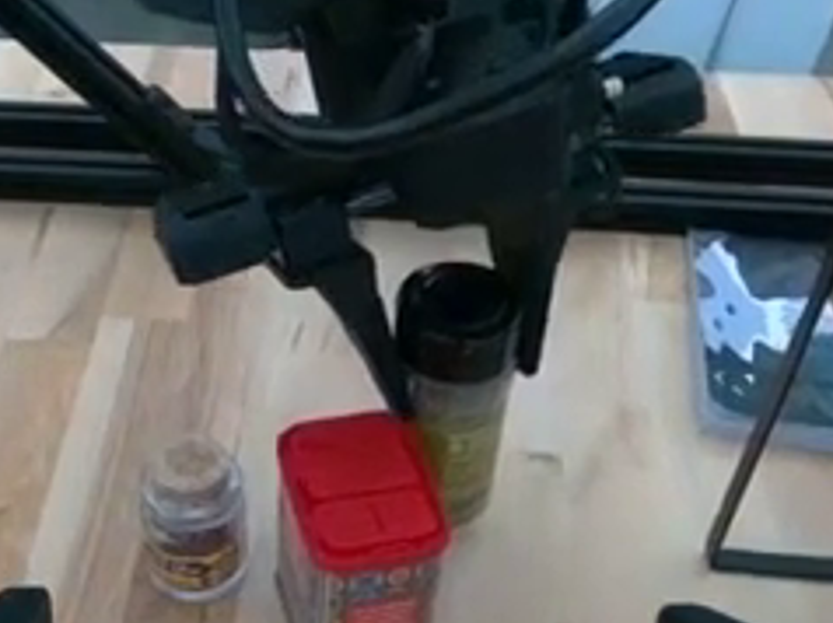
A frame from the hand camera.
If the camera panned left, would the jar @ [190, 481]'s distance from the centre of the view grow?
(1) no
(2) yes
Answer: 1
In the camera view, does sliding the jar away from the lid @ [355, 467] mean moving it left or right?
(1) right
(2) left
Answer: 2
